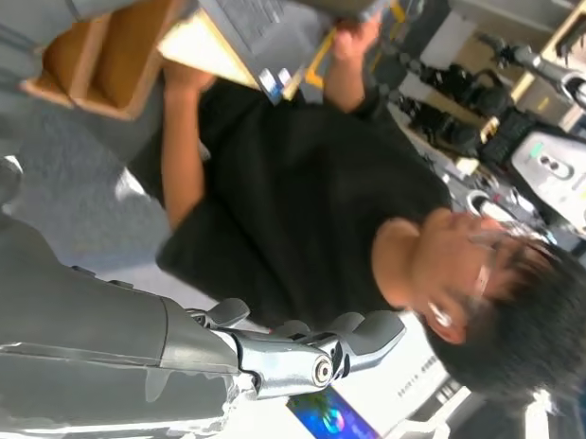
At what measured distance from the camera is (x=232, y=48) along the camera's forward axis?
423mm

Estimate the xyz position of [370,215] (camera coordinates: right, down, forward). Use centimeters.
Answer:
(11.7, -0.6, 61.3)

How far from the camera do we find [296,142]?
0.67 meters

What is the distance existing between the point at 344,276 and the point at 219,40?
0.36 metres

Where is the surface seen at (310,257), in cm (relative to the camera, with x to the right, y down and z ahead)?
(2.7, 5.8, 61.9)

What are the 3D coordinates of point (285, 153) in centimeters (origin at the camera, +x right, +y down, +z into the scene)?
(-1.2, -10.6, 66.2)

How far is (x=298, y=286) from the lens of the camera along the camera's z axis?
61.8cm

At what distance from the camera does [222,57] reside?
435 millimetres

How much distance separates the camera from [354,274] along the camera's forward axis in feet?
1.96

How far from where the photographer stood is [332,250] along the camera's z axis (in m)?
0.61

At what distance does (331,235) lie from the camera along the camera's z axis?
0.61 m

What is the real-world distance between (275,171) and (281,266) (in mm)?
153

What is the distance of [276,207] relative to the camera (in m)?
0.64

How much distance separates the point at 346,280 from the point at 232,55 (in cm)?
34.3

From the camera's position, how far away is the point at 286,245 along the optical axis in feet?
2.06
